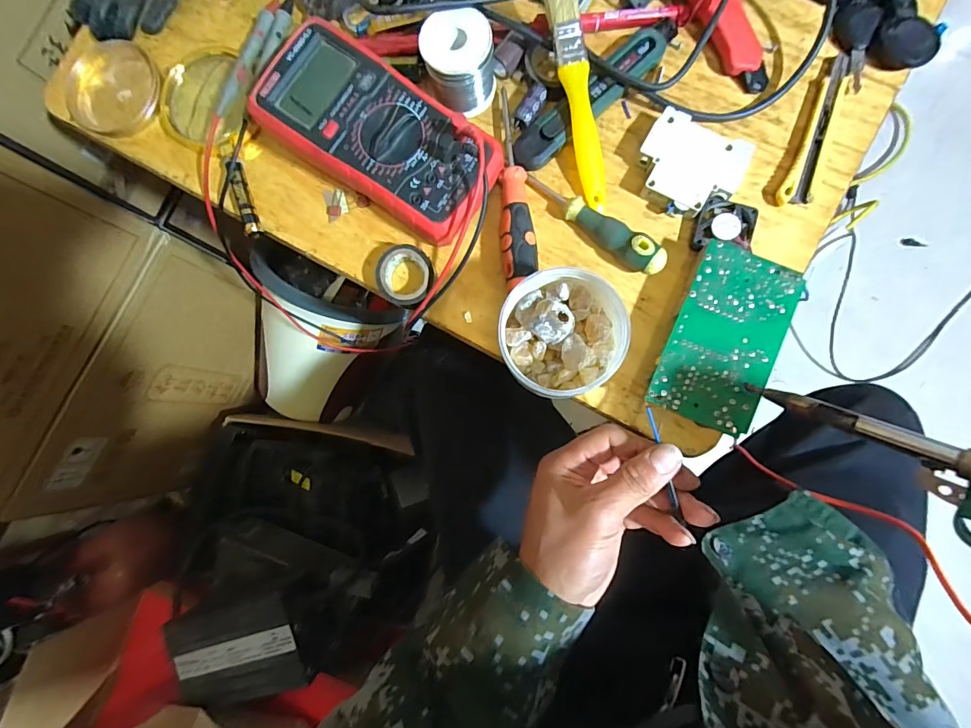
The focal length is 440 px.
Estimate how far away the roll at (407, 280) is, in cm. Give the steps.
Edges: (405, 244), (405, 308)
Actual span across the line of sight ≈ 5.0 cm
Apparent span = 308 − 244 = 64 px
Distance = focal length × actual span / apparent span = 440 × 5.0 / 64 = 34.4 cm
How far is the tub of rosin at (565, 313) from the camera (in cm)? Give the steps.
Edges: (497, 333), (630, 333)
Actual span across the line of sight ≈ 9.2 cm
Apparent span = 630 − 497 = 133 px
Distance = focal length × actual span / apparent span = 440 × 9.2 / 133 = 30.4 cm
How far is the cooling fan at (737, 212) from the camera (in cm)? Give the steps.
Edges: (694, 220), (757, 220)
Actual span across the line of sight ≈ 4.7 cm
Apparent span = 757 − 694 = 63 px
Distance = focal length × actual span / apparent span = 440 × 4.7 / 63 = 32.8 cm
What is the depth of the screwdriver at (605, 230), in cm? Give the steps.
Edges: (527, 183), (667, 262)
Actual span across the line of sight ≈ 12.2 cm
Apparent span = √((667 − 527)² + (262 − 183)²) = 161 px
Distance = focal length × actual span / apparent span = 440 × 12.2 / 161 = 33.3 cm
